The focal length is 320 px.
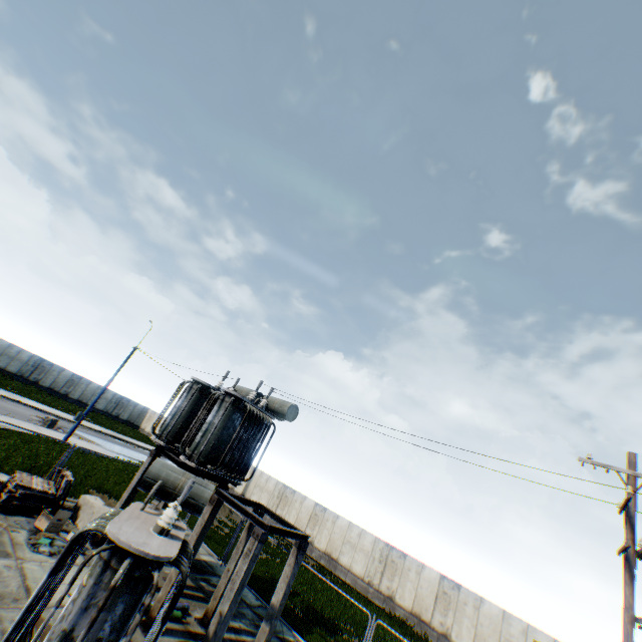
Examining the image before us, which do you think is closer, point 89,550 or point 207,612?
point 207,612

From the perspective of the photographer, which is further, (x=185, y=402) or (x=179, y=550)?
(x=185, y=402)

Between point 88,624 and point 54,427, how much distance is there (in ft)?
87.5

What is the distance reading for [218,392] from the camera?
41.8 feet

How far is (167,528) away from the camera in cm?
662

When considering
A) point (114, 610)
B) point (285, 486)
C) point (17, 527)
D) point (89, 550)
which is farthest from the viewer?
point (285, 486)

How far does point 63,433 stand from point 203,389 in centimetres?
1896

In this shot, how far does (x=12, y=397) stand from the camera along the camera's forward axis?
91.5 feet

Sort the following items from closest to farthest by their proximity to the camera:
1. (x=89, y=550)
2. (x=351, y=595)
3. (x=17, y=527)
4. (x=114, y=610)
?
(x=114, y=610) → (x=17, y=527) → (x=89, y=550) → (x=351, y=595)

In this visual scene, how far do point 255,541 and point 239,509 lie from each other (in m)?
1.23

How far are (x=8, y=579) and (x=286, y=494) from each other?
24.7m

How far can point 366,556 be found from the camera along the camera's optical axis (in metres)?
24.0

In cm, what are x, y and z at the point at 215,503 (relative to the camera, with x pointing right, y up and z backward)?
(-328, -564, -995)

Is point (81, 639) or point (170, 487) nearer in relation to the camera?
point (81, 639)

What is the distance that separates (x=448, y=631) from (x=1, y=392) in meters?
38.4

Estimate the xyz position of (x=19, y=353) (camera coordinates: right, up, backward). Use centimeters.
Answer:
(-3571, -386, -3803)

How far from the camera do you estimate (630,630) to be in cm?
746

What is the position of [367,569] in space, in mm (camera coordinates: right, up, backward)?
(3413, -18164, -23484)

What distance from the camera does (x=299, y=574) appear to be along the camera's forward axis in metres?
19.5

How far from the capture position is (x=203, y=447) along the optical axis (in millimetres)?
11172

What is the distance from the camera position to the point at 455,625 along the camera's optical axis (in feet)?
64.1

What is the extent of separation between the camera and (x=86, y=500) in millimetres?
12695

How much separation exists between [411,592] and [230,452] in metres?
19.1
